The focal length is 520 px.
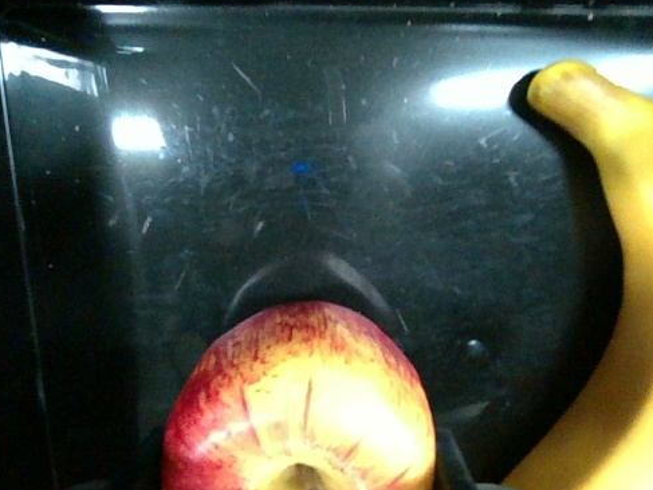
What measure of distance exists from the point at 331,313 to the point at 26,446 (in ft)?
0.378

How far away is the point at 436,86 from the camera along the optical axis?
16.0 cm

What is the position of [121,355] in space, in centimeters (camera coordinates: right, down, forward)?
(-7.0, 3.7, 17.5)

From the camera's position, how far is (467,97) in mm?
161

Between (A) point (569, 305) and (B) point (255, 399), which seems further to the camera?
(A) point (569, 305)

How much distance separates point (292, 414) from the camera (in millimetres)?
115

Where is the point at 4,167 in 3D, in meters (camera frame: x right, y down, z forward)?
(-0.099, -0.024, 0.161)

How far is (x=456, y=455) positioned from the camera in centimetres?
13.5

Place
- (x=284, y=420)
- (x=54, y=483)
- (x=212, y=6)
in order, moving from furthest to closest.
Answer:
(x=54, y=483) → (x=212, y=6) → (x=284, y=420)

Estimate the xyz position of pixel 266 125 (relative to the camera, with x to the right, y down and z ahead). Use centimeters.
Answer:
(-1.9, -3.7, 16.2)

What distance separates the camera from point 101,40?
157 millimetres

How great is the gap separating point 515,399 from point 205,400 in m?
0.114

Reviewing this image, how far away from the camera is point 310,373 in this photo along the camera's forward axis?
12.0cm

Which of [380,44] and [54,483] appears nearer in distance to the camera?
[380,44]

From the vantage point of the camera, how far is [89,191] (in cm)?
16.5

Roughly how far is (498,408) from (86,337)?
0.474 feet

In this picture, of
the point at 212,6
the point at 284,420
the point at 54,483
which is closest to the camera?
the point at 284,420

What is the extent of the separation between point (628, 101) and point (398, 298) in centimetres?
8.8

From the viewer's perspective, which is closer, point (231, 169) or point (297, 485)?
point (297, 485)

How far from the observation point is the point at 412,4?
155 millimetres

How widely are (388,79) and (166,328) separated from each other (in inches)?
4.22

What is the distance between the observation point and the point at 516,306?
174mm

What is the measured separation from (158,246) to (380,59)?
9.1 cm
